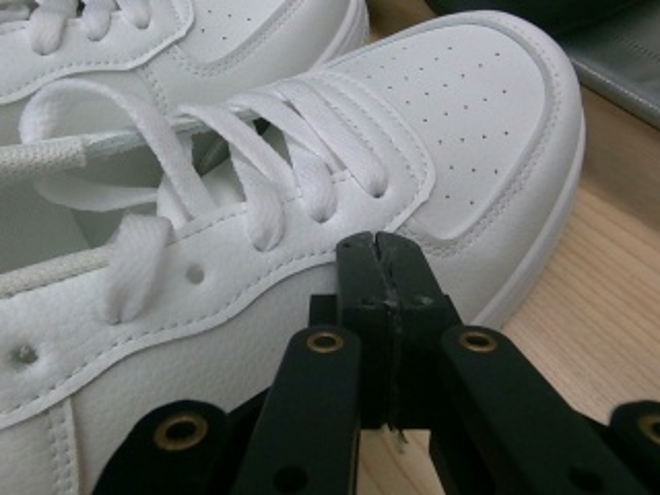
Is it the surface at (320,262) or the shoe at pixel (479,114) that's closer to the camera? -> the surface at (320,262)
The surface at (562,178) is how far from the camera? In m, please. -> 0.14 m
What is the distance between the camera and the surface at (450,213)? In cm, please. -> 12 cm
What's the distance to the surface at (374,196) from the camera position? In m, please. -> 0.11 m
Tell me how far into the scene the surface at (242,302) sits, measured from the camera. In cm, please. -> 9 cm
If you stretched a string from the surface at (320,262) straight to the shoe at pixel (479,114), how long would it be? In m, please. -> 0.08 m
